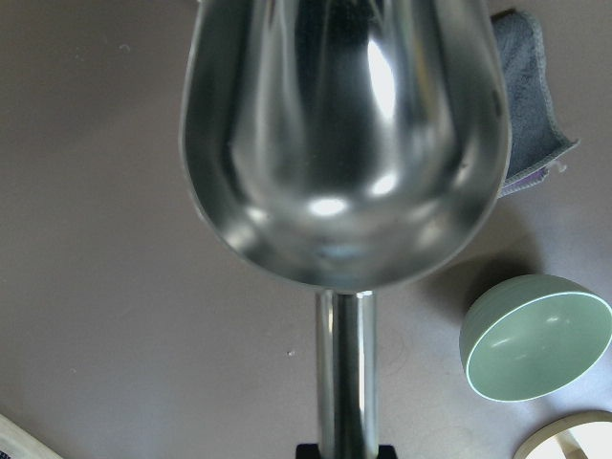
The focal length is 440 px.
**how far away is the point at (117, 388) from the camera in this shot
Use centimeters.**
41.5 centimetres

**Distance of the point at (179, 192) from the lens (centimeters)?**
32.0 centimetres

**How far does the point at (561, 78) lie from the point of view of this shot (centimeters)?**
31.3 centimetres

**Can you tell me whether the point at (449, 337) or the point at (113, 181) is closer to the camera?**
the point at (113, 181)

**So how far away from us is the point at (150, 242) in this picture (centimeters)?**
33.8 centimetres

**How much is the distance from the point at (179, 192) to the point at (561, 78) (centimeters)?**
28.5 centimetres

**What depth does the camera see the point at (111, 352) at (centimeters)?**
39.1 centimetres

